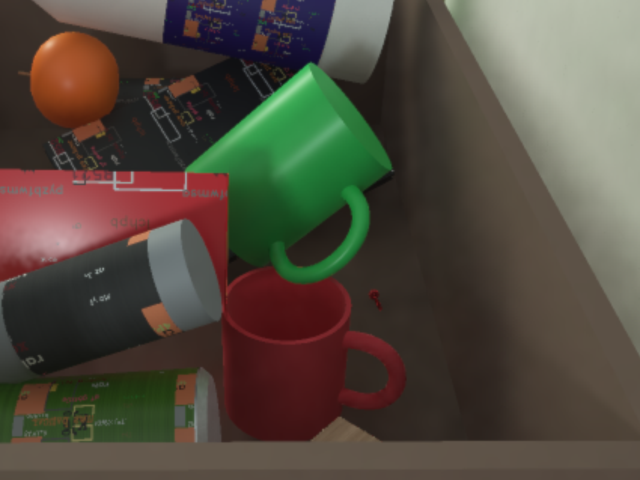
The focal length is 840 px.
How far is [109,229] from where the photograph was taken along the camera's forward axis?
40.4cm

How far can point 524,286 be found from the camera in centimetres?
40.4

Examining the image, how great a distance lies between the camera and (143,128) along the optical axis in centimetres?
64.1

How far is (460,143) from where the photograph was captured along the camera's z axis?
531 mm

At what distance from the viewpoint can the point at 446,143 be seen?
1.859 feet

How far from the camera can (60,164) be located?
0.620 meters

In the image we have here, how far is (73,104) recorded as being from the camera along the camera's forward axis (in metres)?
0.617
